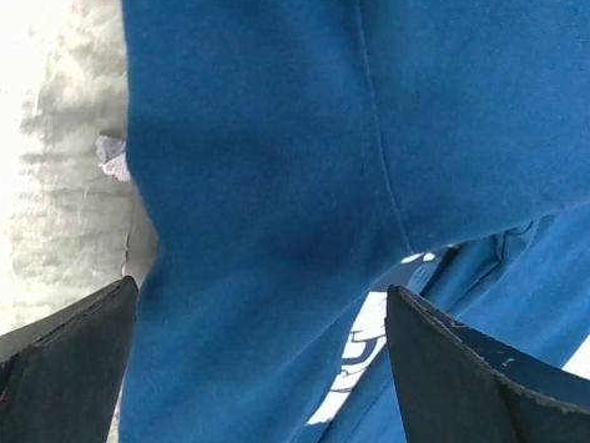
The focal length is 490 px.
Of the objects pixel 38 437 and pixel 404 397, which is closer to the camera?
pixel 38 437

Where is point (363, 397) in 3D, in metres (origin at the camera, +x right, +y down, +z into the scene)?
(0.033, 0.084, 0.232)

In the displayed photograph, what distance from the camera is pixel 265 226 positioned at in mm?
145

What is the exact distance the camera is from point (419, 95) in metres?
0.139

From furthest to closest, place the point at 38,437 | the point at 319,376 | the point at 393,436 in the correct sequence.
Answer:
the point at 393,436 > the point at 319,376 > the point at 38,437

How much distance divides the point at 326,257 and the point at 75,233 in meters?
0.079

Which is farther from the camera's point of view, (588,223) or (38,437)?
(588,223)

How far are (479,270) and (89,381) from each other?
15.8cm

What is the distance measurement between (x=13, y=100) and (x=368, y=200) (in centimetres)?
10.3

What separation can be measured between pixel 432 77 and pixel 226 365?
0.113 meters

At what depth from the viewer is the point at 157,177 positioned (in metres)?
0.135

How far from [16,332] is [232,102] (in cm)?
7.5

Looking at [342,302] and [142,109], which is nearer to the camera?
[142,109]

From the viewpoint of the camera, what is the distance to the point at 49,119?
0.131m

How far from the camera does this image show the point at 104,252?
15.6 centimetres

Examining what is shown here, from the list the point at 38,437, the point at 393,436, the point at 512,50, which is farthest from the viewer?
the point at 393,436

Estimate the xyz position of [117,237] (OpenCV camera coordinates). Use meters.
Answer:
(-0.057, 0.005, 0.155)

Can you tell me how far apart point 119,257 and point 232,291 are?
1.55 inches

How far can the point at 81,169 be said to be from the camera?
0.141m

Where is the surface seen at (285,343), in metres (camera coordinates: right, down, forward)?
(-0.003, 0.041, 0.163)

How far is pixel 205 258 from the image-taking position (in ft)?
0.478

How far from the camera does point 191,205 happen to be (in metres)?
0.138

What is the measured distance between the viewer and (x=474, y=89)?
0.470ft
